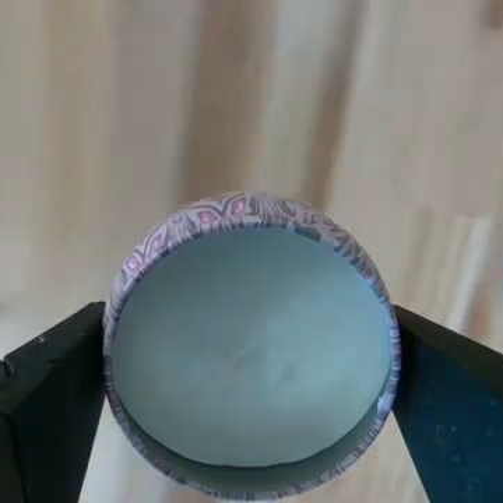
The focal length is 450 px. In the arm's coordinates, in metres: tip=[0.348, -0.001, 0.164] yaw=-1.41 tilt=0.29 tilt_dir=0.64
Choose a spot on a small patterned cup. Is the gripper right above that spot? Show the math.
Small patterned cup: at (250, 343)
Going straight down, the gripper lands at: (244, 334)
Offset right in the picture: about 0.001 m
Offset up in the picture: about 0.003 m
Picture right, in the arm's axes = (cos(yaw), sin(yaw)) = (cos(-1.41), sin(-1.41)) = (0.160, -0.987)
Picture up, in the arm's axes = (-sin(yaw), cos(yaw)) = (0.987, 0.160)
Move = offset right * picture right + offset up * picture up = 0.001 * (0.160, -0.987) + 0.003 * (0.987, 0.160) = (0.003, -0.001) m
Goal = tip + move = (0.348, -0.001) + (0.003, -0.001) = (0.351, -0.002) m
Distance to move = sqrt(0.003^2 + (-0.001)^2) = 0.003 m
Lined up (within 0.02 m)? 0.003 < 0.02, so yes
